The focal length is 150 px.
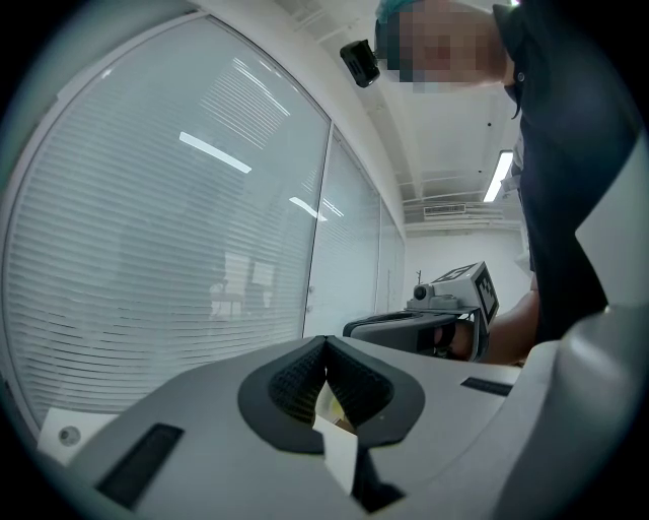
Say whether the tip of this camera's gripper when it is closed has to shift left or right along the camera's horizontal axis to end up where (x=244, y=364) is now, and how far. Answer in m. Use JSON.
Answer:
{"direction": "left", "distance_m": 0.048}

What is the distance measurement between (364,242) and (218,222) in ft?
3.391

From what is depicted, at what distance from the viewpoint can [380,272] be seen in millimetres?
1542

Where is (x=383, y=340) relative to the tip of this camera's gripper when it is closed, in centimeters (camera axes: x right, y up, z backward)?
(3.9, -0.9, 0.0)

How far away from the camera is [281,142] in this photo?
0.539 metres

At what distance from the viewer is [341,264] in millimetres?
917

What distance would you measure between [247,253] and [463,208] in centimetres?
390.3

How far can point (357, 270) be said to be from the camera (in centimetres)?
110.2

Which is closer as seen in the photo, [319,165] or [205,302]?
[205,302]

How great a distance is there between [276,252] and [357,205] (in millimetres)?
786

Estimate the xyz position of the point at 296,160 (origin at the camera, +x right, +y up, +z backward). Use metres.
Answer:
(-0.126, 0.461, -0.616)

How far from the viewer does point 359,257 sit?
1125 mm

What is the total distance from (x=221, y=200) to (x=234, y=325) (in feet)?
1.316

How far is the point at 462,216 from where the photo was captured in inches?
97.52

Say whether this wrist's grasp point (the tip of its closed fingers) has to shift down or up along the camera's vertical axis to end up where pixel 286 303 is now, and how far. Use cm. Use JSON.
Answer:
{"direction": "down", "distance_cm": 11.8}

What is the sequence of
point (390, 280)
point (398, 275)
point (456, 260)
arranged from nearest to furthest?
point (390, 280)
point (398, 275)
point (456, 260)

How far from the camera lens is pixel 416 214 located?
9.556ft

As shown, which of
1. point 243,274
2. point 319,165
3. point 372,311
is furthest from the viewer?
point 372,311

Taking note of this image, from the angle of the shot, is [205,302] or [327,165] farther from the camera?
[327,165]

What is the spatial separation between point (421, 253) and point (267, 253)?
334.2 centimetres

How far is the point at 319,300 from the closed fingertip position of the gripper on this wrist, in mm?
661

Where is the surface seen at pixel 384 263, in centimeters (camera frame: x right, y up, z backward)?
(68.1, -1.3, -165.9)

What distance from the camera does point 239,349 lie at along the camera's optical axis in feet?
1.493

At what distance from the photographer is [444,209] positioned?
263.1 cm

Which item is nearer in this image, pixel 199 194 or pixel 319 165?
pixel 199 194

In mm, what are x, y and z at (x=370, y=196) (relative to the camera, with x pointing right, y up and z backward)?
(426, 608, -1316)

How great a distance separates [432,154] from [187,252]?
9.674 ft
